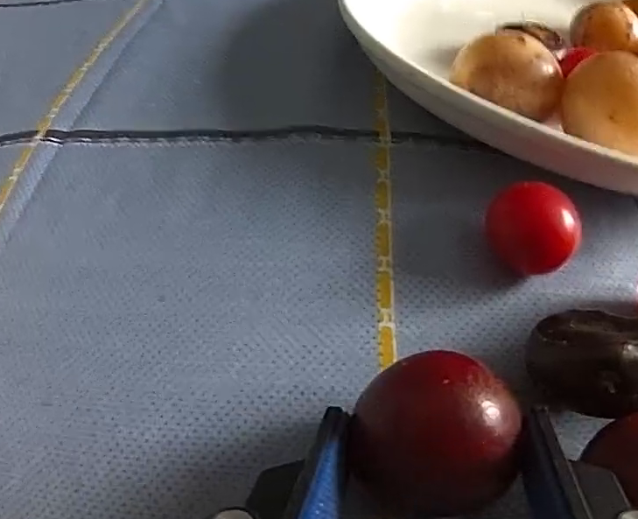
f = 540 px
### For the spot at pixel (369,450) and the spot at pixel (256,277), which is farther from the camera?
The spot at pixel (256,277)

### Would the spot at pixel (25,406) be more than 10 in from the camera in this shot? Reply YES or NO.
NO

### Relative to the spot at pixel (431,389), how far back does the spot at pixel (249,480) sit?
Approx. 0.9 in

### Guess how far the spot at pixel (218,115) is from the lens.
Approx. 9.0 in

